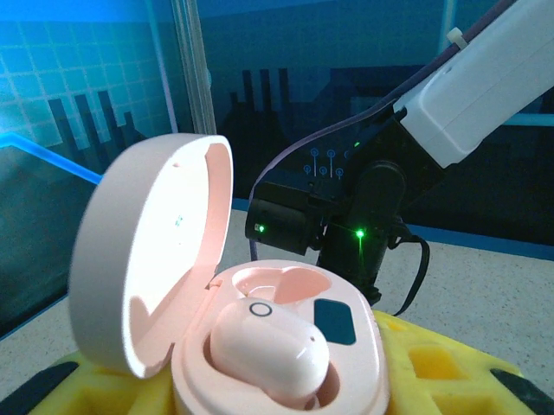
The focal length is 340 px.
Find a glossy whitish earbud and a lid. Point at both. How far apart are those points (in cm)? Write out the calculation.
Glossy whitish earbud: pixel (264, 346), depth ≈ 6.4 cm
Lid: pixel (130, 264), depth ≈ 5.5 cm
Difference across the image ≈ 2.8 cm
Depth difference = 6.4 - 5.5 = 0.9 cm
Distance = √(difference across the image² + depth difference²) = √(2.8² + 0.9²) = 2.9 cm
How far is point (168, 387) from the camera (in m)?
0.065
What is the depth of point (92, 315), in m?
0.056
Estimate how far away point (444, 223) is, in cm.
64.4
